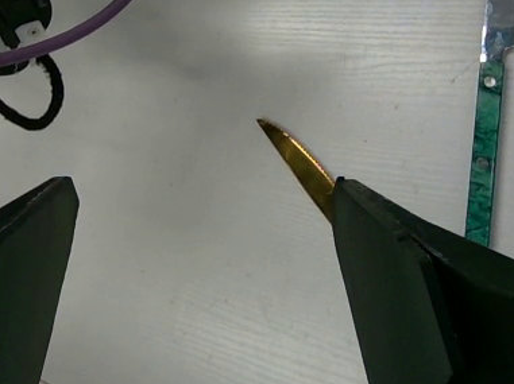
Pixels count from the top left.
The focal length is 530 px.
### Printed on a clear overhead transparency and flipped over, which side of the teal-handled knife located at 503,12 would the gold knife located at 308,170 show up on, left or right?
right

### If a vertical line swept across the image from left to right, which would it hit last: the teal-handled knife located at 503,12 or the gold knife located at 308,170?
the teal-handled knife

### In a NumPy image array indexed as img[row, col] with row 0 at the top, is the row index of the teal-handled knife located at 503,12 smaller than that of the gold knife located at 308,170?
yes

